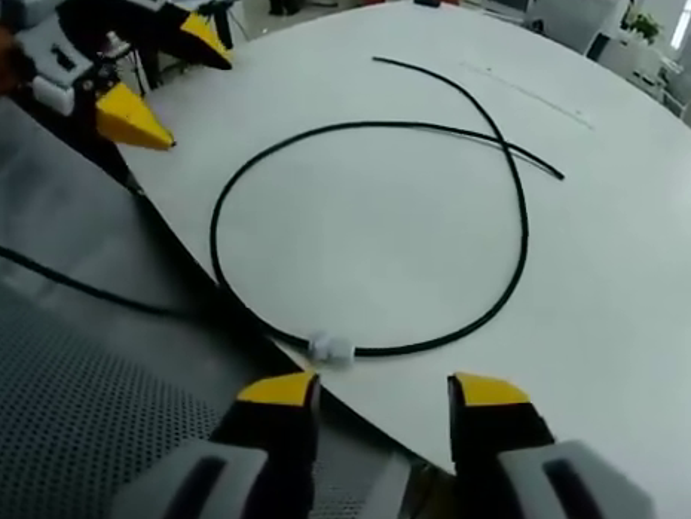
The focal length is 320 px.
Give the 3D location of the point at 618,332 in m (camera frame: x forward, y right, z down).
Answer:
(0.208, 0.254, 0.076)

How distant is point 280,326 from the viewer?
23.6 centimetres

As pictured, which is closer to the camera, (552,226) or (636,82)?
(552,226)

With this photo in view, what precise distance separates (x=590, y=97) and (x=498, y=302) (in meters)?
0.598

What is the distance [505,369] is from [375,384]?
0.330 feet

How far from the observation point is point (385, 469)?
0.575 feet

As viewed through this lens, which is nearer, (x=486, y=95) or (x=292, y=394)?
(x=292, y=394)

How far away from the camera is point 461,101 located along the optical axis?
40.5cm

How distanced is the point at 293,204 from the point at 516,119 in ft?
1.143

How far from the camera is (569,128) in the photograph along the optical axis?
0.380 m

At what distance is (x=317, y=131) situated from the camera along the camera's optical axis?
36.6 cm

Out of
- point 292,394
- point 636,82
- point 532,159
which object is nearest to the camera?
point 292,394

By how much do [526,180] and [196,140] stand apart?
16.80 inches

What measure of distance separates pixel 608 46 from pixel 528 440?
3069mm

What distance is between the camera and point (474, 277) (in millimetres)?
252

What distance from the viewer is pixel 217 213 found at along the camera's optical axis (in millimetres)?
298

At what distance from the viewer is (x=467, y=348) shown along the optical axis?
220mm

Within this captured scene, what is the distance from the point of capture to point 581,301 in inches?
9.06

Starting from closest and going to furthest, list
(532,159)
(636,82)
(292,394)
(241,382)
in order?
(292,394) < (241,382) < (532,159) < (636,82)

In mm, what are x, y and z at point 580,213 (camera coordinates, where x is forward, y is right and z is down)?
(285, 268, -50)

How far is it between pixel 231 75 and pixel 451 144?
1.391 feet

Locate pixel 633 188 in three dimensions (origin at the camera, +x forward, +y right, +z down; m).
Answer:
(0.309, 0.421, -0.101)
